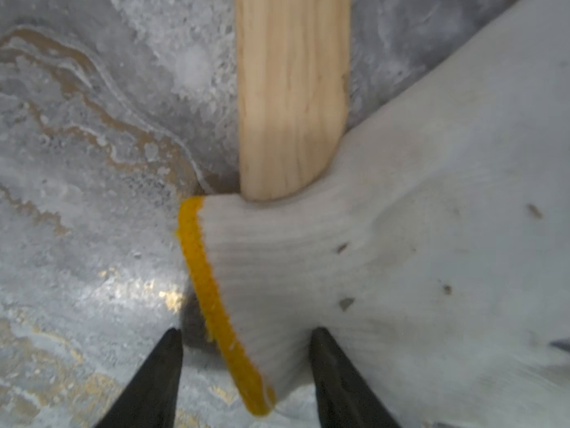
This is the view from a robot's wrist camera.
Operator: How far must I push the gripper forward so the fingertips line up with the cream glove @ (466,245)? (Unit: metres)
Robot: Close to 0.007 metres.
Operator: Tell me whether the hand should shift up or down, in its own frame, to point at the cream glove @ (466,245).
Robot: It's up.
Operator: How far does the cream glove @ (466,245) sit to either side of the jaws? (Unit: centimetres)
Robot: Best guess: 6.7 centimetres right.
